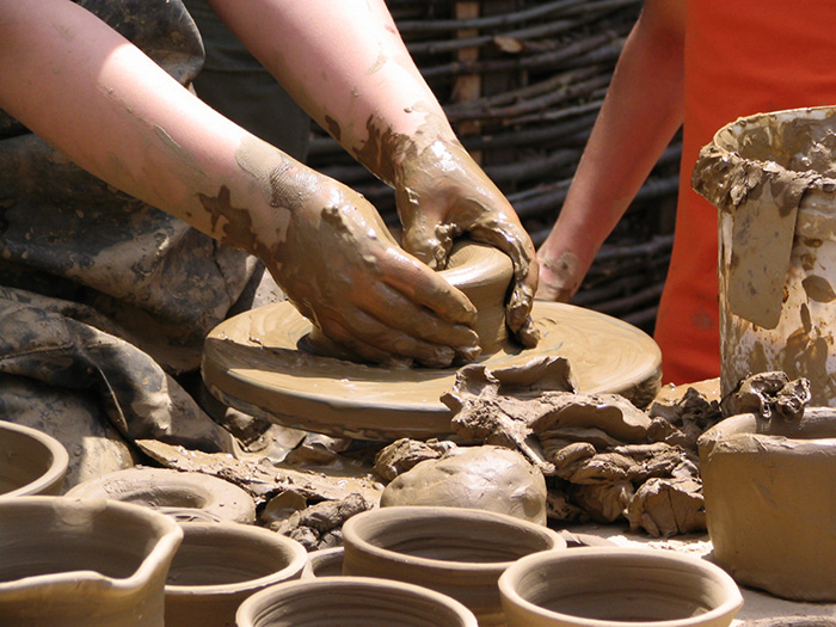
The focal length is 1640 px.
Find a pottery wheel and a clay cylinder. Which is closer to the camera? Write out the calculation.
Pottery wheel: at (404, 394), depth ≈ 111.9 cm
Clay cylinder: at (616, 590), depth ≈ 78.7 cm
Depths: 78.7 < 111.9
Closer to the camera: clay cylinder
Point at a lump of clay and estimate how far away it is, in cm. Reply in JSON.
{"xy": [473, 483], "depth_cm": 92.3}
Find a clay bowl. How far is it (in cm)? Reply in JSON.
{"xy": [352, 606], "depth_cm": 76.2}
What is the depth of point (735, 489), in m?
0.92
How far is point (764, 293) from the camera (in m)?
1.04
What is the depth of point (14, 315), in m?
1.21
